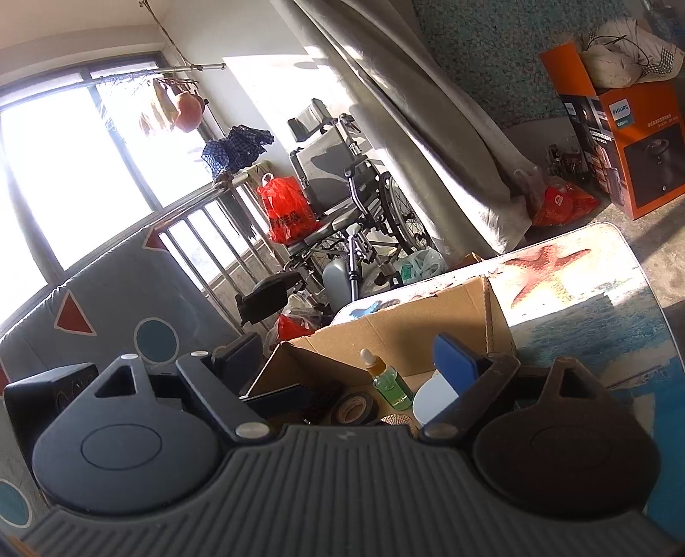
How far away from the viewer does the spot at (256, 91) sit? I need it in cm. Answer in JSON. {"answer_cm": 195.3}
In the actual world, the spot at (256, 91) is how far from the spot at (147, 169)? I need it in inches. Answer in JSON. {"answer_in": 36.3}
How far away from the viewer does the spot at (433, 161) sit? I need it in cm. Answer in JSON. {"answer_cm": 119.8}
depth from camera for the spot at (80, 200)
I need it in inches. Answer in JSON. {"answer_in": 53.2}
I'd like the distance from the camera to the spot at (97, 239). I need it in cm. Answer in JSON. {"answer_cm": 140.2}
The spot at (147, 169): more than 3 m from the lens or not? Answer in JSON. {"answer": false}
